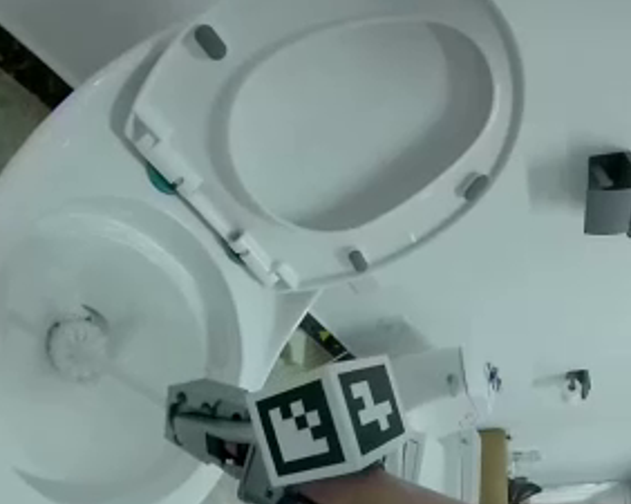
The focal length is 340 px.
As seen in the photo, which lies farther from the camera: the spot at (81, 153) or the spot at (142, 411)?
spot at (142, 411)

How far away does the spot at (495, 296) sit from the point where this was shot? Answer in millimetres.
1029

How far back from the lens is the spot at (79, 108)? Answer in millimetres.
336

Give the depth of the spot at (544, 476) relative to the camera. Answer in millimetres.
2669

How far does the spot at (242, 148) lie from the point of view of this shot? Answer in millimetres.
415

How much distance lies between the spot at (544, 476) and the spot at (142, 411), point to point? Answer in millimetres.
4183

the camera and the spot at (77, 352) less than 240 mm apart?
Nope

